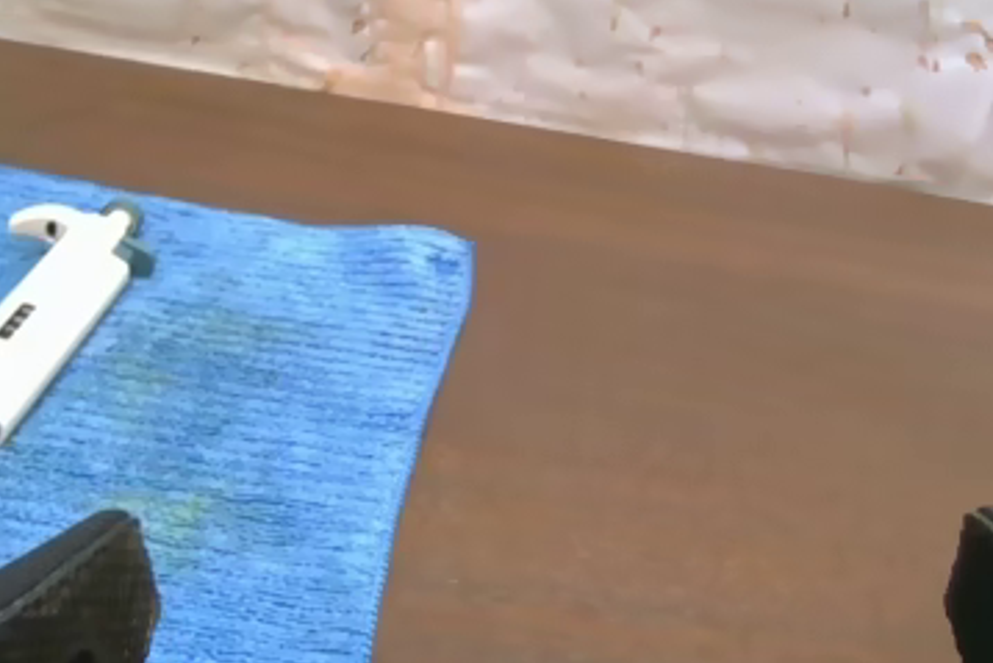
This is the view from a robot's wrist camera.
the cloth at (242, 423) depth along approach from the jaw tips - 191 mm
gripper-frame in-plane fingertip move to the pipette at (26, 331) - Left by 202 mm, then down by 107 mm
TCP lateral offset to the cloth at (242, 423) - Left by 121 mm
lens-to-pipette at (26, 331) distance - 333 mm
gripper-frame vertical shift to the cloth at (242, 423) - Down by 139 mm
